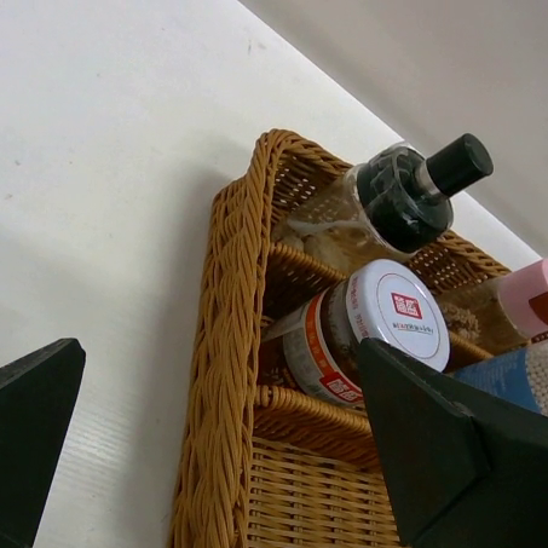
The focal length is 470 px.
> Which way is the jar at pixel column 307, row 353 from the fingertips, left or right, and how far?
right 4.2 centimetres
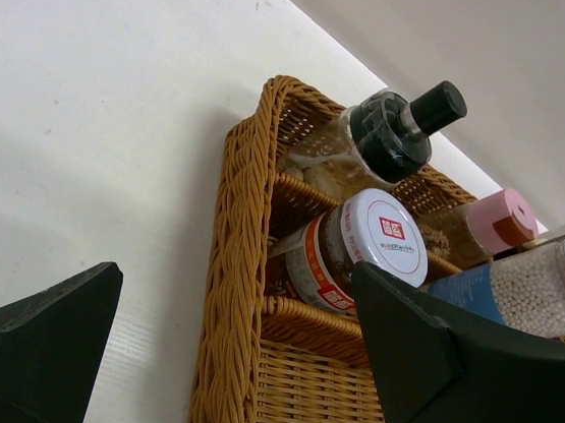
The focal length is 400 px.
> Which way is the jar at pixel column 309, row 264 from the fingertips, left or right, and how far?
right 4.1 centimetres
